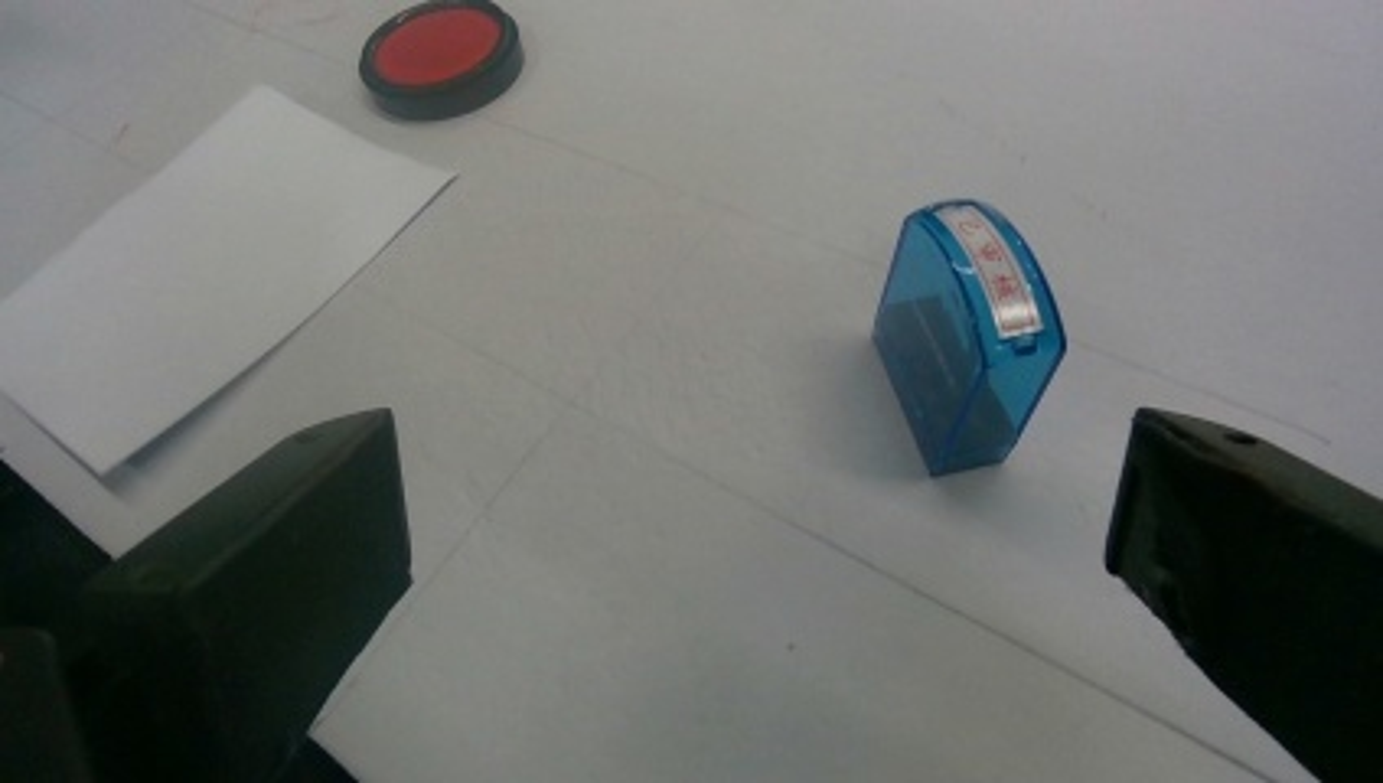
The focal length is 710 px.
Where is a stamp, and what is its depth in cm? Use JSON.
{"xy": [970, 337], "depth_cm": 15.2}
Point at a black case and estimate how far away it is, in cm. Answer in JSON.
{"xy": [441, 57], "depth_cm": 29.6}
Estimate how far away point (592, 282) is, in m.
0.239
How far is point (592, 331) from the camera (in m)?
0.228
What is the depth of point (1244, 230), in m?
0.227
